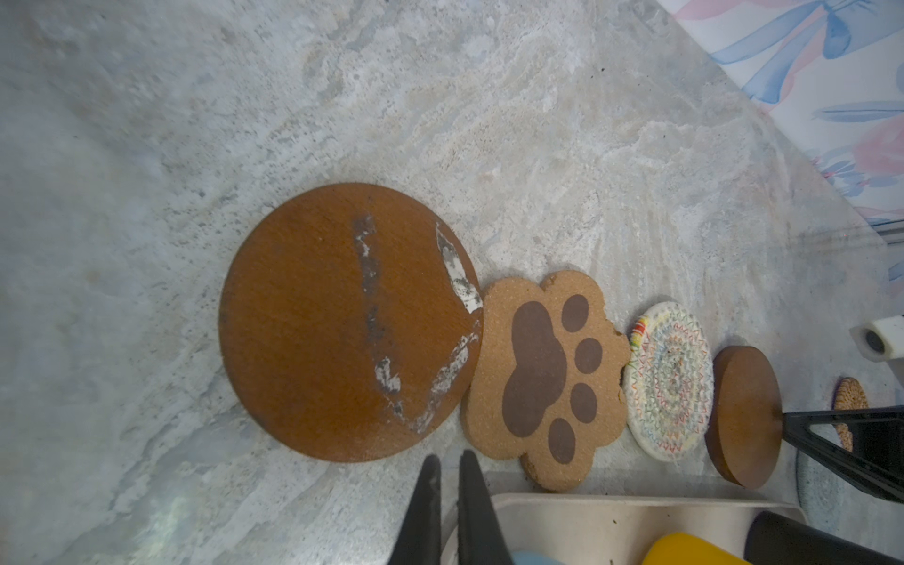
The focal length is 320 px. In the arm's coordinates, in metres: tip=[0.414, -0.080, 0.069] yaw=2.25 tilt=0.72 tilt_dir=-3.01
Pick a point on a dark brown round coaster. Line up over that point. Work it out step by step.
Dark brown round coaster: at (353, 307)
Going straight down, the gripper lands at: (397, 431)
Offset right in the picture ≈ -0.021 m
Offset up in the picture ≈ 0.049 m
Picture right, in the arm's axes = (cos(yaw), sin(yaw)) = (cos(2.25), sin(2.25)) = (-0.628, 0.778)
Picture up, in the arm's axes = (-sin(yaw), cos(yaw)) = (-0.778, -0.628)
Move = offset right × picture right + offset up × picture up = -0.021 × (-0.628, 0.778) + 0.049 × (-0.778, -0.628) = (-0.025, -0.047) m
New position = tip + move = (0.414, -0.080) + (-0.025, -0.047) = (0.389, -0.127) m
Distance to move = √((-0.025)² + (-0.047)²) = 0.053 m
Lined up before moving (within 0.02 m)? 0.053 ≥ 0.02, so no
